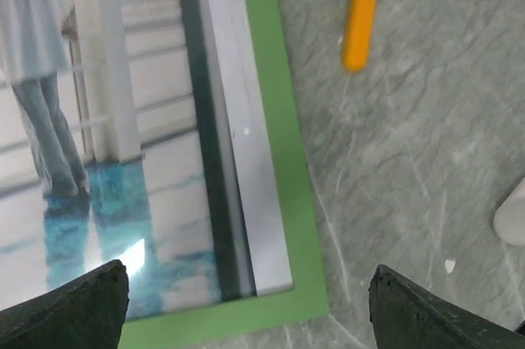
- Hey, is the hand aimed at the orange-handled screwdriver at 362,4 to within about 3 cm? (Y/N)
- N
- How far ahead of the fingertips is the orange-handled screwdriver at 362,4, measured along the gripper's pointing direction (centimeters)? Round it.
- 22 cm
